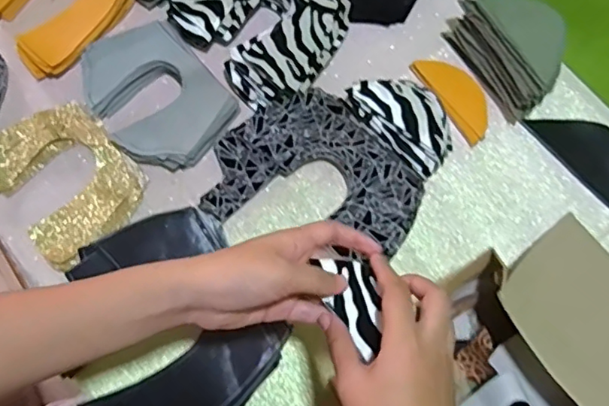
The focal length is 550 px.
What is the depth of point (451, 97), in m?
0.60
